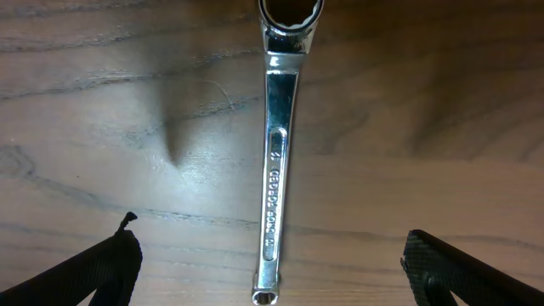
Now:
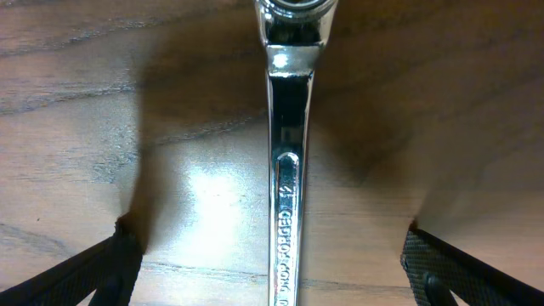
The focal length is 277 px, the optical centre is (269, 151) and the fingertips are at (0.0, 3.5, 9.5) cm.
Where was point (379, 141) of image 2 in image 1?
[344, 120]
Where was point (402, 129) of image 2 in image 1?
[361, 111]
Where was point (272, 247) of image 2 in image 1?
[264, 199]
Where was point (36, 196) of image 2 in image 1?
[78, 158]
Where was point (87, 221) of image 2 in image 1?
[118, 178]
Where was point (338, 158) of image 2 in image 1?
[315, 132]
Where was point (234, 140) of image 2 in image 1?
[238, 117]
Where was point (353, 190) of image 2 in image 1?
[325, 157]
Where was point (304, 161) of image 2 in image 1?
[290, 134]
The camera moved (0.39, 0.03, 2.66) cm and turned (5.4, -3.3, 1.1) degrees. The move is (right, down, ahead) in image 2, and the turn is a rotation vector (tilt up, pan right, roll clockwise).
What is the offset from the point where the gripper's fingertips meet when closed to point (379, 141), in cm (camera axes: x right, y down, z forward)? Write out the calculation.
Same point in image 1: (344, 120)
Lens distortion: small
Corrected for the turn = (344, 120) rotated by (-5.4, 3.3, -1.1) degrees = (361, 144)
Shift in x = 361 - 379 = -18 px
Pixels from centre = 361 - 269 = 92 px
Depth = (focal length × move right - pixels from centre × move ahead) / shift = (277 × 0.39 - 92 × 2.66) / (-18) = (108.03 - 244.72) / (-18) = -136.69 / (-18) = 7.6 cm
Right of the camera = (x - centre x) × depth / focal length = (379 - 269) × 7.6 / 277 = 3.0 cm
Down from the camera = (y - centre y) × depth / focal length = (141 - 151) × 7.6 / 277 = -0.3 cm
Offset = (right, down, depth) - fingertips = (3.0, -0.3, 7.6) - (0.0, 3.5, 9.5) = (3.0, -3.8, -1.9) cm
If I closed now, would that point be between the fingertips? no
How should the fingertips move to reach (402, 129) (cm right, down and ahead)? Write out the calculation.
Same point in image 1: (361, 111)
Lens distortion: small
Corrected for the turn = (361, 111) rotated by (-5.4, 3.3, -1.1) degrees = (378, 135)
Shift in x = 378 - 402 = -24 px
Pixels from centre = 378 - 269 = 109 px
Depth = (focal length × move right - pixels from centre × move ahead) / shift = (277 × 0.39 - 109 × 2.66) / (-24) = (108.03 - 289.94) / (-24) = -181.91 / (-24) = 7.6 cm
Right of the camera = (x - centre x) × depth / focal length = (402 - 269) × 7.6 / 277 = 3.6 cm
Down from the camera = (y - centre y) × depth / focal length = (129 - 151) × 7.6 / 277 = -0.6 cm
Offset = (right, down, depth) - fingertips = (3.6, -0.6, 7.6) - (0.0, 3.5, 9.5) = (3.6, -4.1, -1.9) cm
If I closed now, would that point be between the fingertips? no
